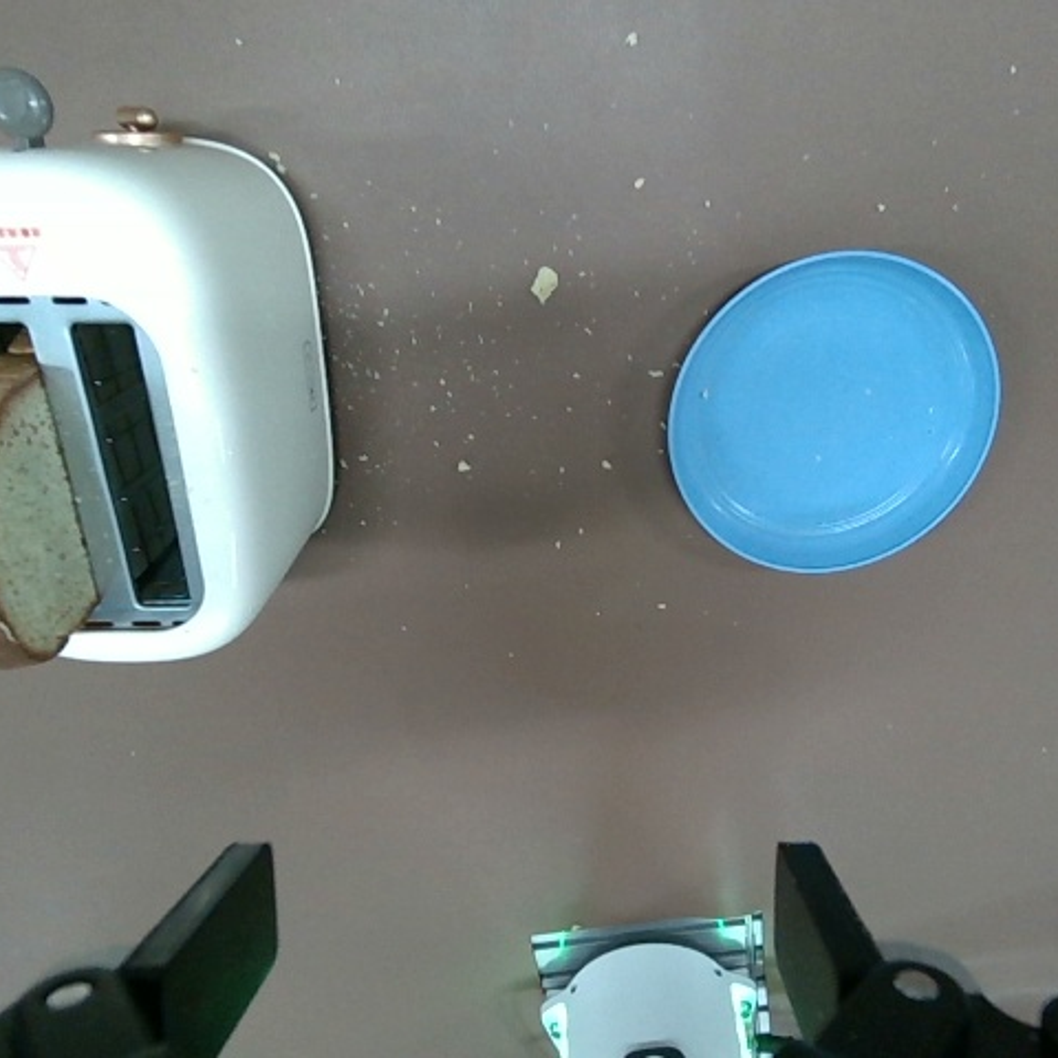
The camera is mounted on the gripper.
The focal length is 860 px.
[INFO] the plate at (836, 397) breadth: 0.199m
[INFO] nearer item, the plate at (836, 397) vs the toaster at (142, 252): the toaster
